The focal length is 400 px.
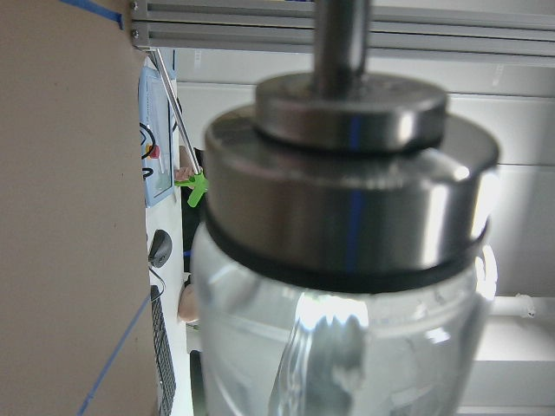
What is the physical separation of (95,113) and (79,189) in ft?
0.285

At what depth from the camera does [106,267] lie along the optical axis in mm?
471

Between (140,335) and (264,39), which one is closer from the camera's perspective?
(264,39)

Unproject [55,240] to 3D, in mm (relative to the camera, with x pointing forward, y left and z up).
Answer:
(356, 198, -30)

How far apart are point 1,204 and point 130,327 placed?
0.331m

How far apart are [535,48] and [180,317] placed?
47.04 inches

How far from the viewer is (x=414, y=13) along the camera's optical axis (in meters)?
0.520

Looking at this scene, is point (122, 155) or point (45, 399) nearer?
point (45, 399)

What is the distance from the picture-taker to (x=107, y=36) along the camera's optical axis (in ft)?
1.462

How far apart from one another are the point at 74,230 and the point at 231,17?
1.029ft

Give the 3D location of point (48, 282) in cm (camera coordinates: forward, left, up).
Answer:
(34.6, 19.9, -6.5)

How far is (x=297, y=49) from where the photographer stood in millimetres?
515

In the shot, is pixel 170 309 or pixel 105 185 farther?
pixel 170 309

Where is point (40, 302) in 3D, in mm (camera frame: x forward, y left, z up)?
(334, 199, -80)

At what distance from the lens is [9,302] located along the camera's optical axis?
29.4 cm

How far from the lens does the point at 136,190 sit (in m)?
0.568

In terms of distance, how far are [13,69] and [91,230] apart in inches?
7.36

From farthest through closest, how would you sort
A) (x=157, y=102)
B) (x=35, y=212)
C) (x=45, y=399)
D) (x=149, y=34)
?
(x=157, y=102) → (x=149, y=34) → (x=45, y=399) → (x=35, y=212)

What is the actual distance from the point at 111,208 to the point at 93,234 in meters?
0.055

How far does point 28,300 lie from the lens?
317mm

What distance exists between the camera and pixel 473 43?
0.531 m

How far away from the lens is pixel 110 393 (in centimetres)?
49.8

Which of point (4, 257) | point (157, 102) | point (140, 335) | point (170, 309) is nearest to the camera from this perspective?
point (4, 257)
